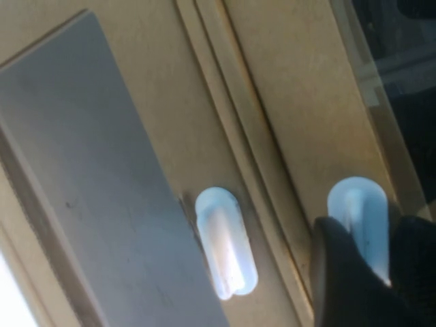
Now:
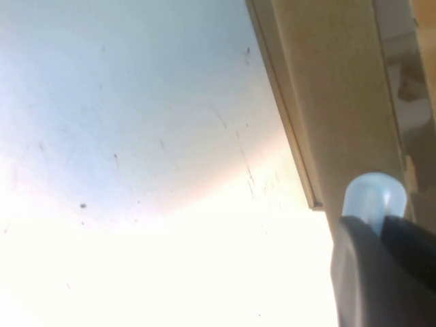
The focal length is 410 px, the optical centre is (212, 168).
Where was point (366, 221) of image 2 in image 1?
moved
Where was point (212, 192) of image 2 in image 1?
out of view
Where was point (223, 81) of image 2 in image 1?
out of view
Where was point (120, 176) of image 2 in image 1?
out of view
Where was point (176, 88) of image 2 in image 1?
out of view
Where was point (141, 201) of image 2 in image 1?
out of view
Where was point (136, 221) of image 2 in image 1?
out of view
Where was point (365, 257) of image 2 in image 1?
on the gripper
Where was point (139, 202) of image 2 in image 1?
out of view
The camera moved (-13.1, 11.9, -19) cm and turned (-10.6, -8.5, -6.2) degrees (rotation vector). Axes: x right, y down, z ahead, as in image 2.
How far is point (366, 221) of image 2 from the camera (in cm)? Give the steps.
In image 1: it moved, so can't triangulate
Estimated depth ~ 11.2 cm
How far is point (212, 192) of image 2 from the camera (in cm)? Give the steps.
In image 1: out of view, so can't triangulate
Estimated depth ~ 32.6 cm
